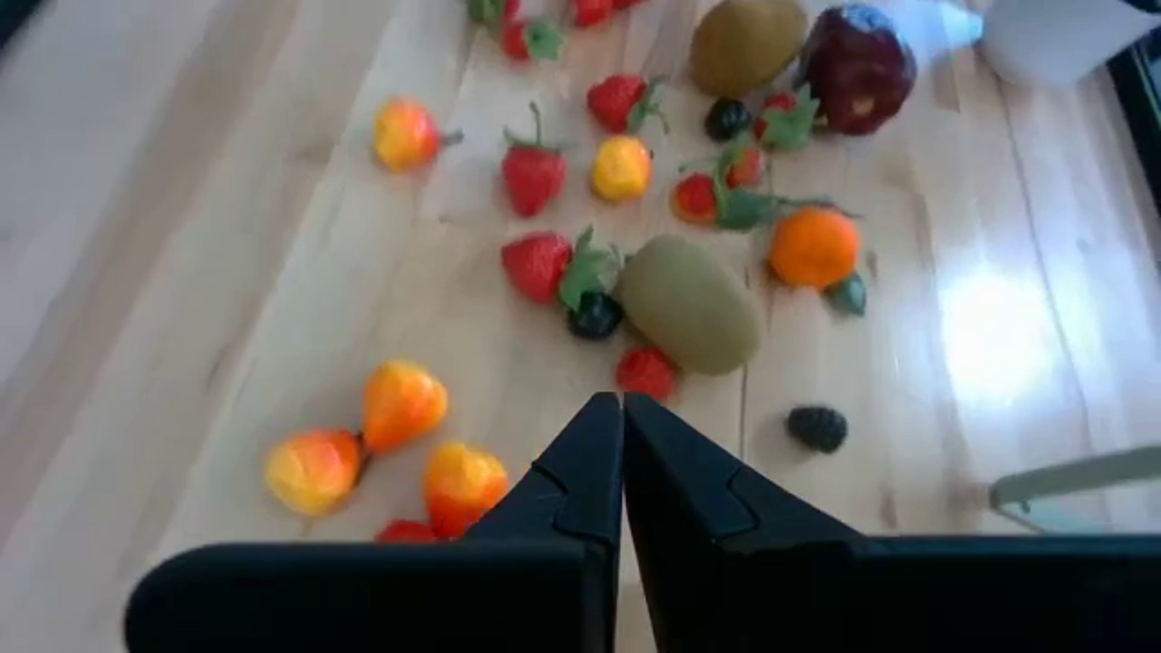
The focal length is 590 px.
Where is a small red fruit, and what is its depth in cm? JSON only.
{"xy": [646, 374], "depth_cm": 26.5}
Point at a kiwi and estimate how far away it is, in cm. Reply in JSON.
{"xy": [751, 29], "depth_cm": 33.4}
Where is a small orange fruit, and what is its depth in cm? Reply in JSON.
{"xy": [465, 477], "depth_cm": 21.5}
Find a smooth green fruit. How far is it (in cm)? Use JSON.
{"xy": [692, 309], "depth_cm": 25.8}
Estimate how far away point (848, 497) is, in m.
0.29
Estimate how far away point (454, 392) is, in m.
0.25
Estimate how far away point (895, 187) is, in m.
0.39
